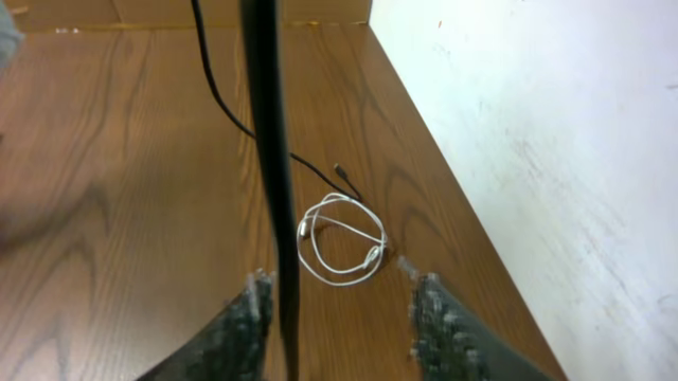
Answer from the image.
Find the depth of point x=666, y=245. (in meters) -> 0.282 m
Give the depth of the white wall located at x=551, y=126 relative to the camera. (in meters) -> 0.380 m
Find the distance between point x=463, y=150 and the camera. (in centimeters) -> 55.5 cm
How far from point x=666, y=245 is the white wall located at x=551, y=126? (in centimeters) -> 15.6 cm
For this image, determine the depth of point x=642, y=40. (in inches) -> 11.1 in
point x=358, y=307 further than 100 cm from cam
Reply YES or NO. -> NO
